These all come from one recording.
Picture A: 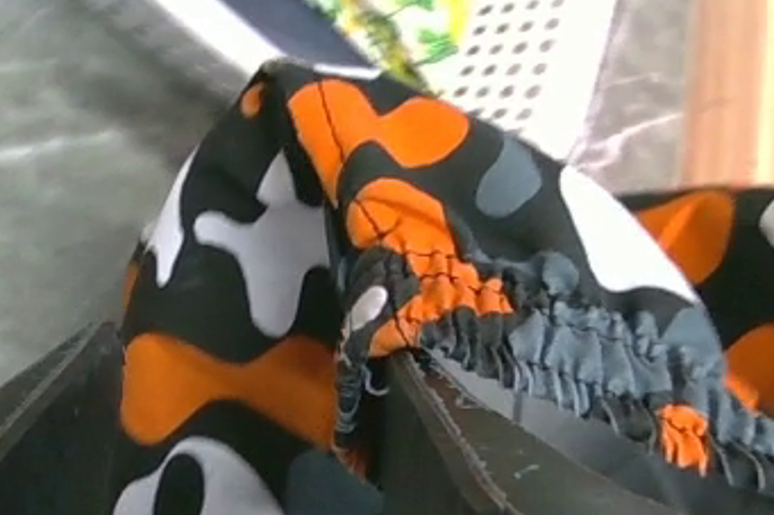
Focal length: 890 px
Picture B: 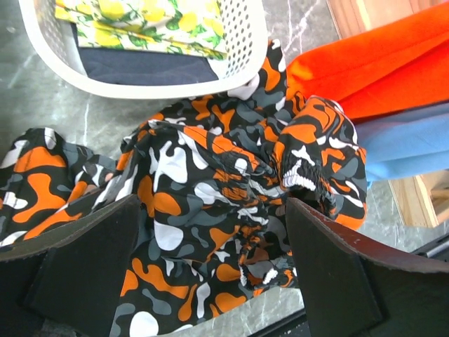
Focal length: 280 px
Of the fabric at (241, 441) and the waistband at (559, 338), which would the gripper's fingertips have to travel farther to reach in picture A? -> waistband
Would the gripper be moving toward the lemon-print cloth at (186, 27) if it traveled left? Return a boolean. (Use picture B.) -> True
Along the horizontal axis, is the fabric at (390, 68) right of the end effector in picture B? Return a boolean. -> True
